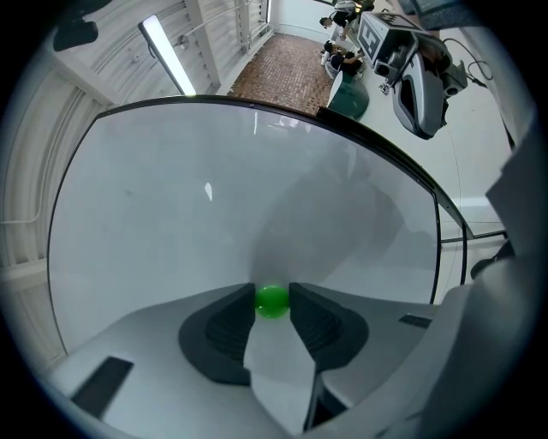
The distance from the camera to the point at (224, 281) is 13.2cm.
Looking at the point at (227, 259) and the point at (265, 153), the camera sits closer to the point at (227, 259).
The depth of the point at (193, 189) is 14.5cm.
The Euclidean distance from the point at (224, 281) to the point at (227, 259) measures 2.6cm.
Of the point at (193, 268) and the point at (192, 139), the camera is farther from the point at (192, 139).
The distance from the camera to the point at (210, 186) is 14.8cm.
